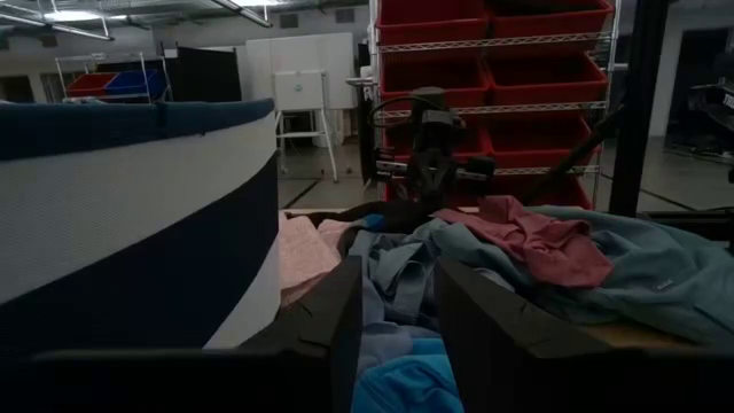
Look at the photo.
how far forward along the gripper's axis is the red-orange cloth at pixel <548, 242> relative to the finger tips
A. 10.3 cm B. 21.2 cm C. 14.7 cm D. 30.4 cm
D
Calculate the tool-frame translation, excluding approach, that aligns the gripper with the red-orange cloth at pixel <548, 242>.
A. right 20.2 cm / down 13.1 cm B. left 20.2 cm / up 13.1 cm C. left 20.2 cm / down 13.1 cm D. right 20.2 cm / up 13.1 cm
A
